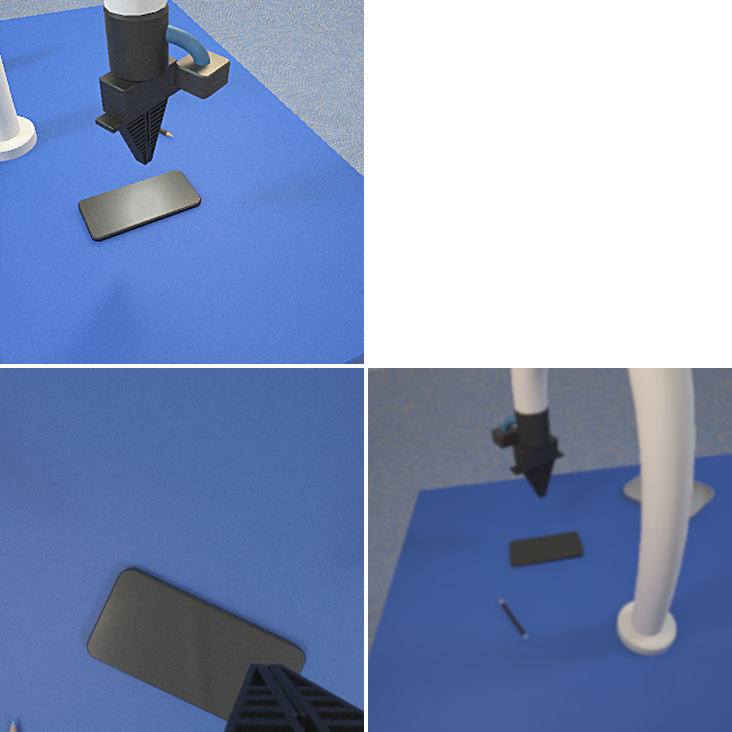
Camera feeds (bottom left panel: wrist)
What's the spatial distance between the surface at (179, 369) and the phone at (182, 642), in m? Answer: Looks like 0.198 m.
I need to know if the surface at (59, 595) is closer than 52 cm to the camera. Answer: yep
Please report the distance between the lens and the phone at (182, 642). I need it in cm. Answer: 20.0 cm from the camera.
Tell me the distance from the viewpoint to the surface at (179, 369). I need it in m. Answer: 0.202 m from the camera.
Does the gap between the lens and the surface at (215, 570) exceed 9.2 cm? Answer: yep
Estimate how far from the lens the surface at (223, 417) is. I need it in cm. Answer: Roughly 20.3 cm from the viewpoint.
